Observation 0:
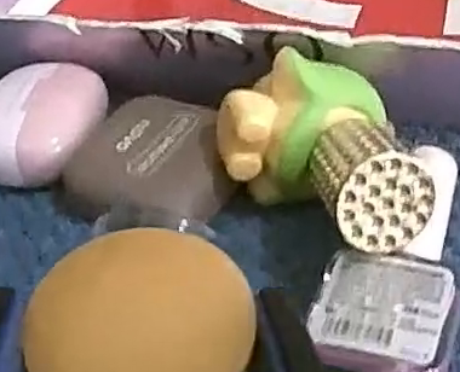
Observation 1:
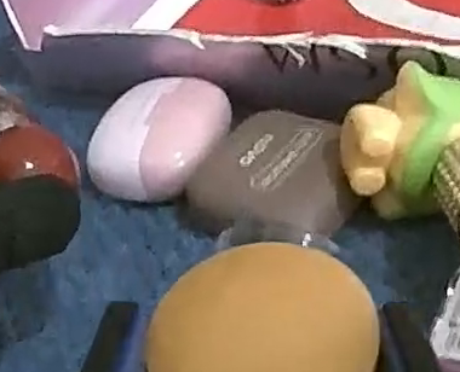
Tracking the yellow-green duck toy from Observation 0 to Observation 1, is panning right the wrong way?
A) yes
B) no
B) no
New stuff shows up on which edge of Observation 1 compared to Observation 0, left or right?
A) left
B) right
A) left
